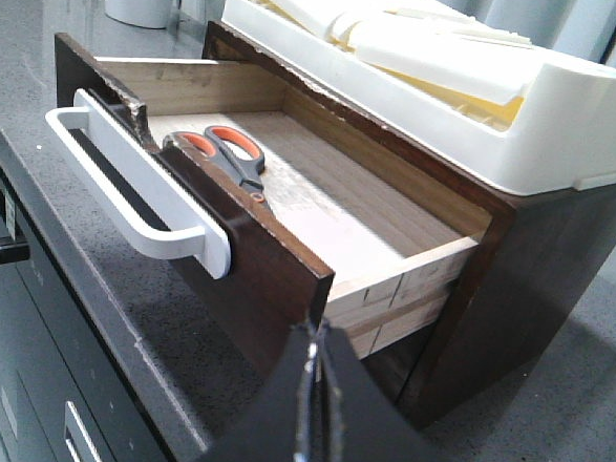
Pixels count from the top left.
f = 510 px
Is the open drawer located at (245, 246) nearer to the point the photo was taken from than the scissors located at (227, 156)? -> yes
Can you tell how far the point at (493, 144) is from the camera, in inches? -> 11.2 inches
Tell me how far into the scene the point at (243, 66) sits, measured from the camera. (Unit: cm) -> 49.7 centimeters
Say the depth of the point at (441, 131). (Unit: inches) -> 12.4 inches
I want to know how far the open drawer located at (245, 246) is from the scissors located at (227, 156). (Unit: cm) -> 17.7 centimeters
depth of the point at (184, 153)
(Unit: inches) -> 11.1 inches
